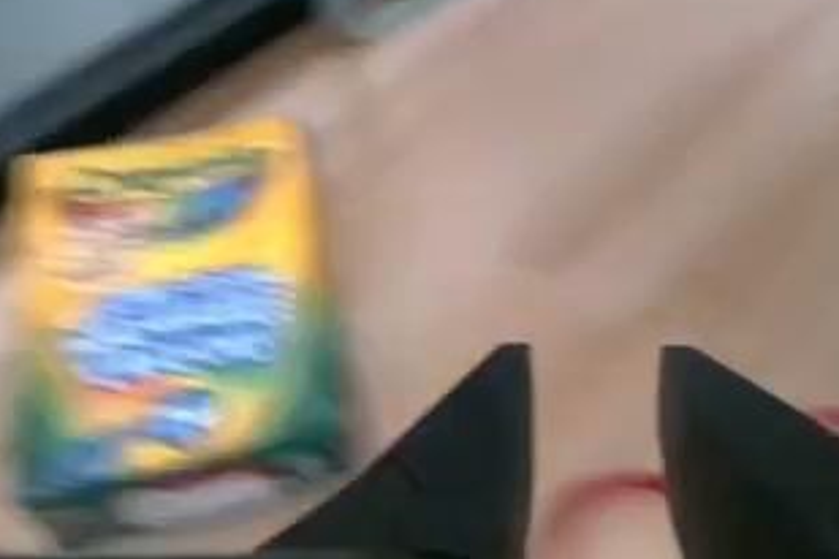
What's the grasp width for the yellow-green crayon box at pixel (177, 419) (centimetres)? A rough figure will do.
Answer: About 7 cm.
